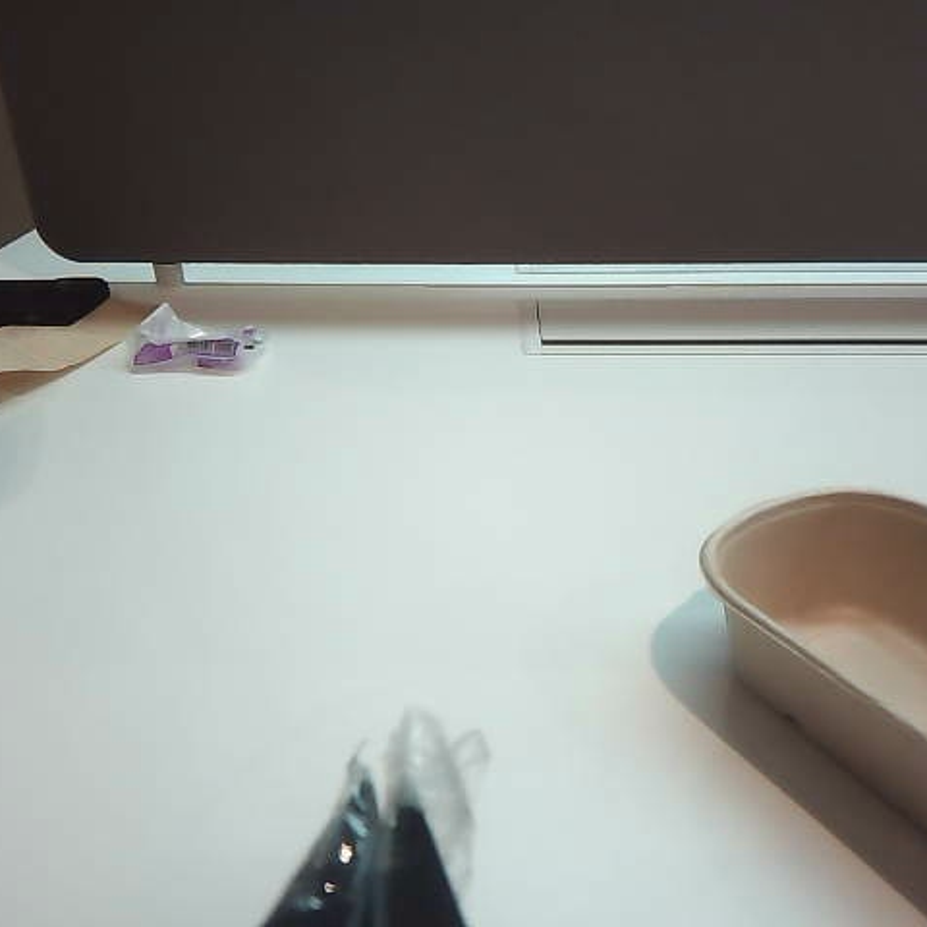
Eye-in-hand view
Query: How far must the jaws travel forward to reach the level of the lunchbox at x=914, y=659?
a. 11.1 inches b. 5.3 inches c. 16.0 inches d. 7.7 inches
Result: d. 7.7 inches
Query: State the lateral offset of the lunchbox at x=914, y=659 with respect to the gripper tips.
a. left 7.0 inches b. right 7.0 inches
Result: b. right 7.0 inches
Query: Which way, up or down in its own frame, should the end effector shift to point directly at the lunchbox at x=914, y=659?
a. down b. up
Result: a. down
